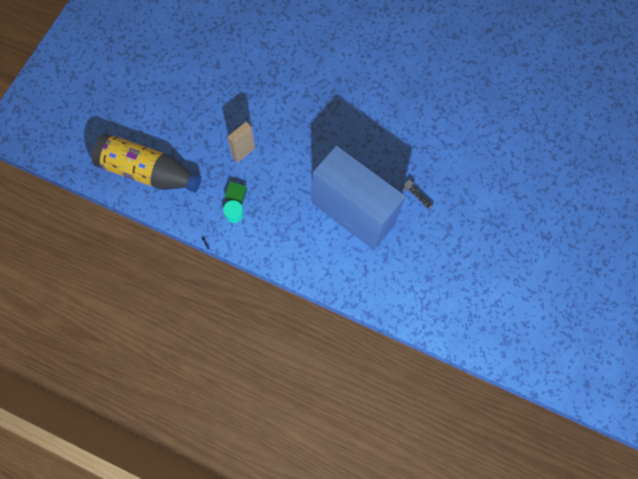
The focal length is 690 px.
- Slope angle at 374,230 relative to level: 90°
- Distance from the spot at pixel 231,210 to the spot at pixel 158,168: 5.3 inches
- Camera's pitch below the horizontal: 72°
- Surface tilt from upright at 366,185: 90°
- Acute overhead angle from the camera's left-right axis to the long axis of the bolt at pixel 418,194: 47°
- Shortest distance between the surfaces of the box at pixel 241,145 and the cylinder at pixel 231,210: 3.0 inches
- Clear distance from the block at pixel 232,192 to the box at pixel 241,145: 1.7 inches
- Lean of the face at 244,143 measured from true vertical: 0°
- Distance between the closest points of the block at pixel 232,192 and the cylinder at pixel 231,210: 0.2 inches
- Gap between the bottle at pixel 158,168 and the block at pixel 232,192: 1.8 inches
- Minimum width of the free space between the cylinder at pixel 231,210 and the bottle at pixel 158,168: 2.1 inches
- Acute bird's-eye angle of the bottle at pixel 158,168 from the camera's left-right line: 20°
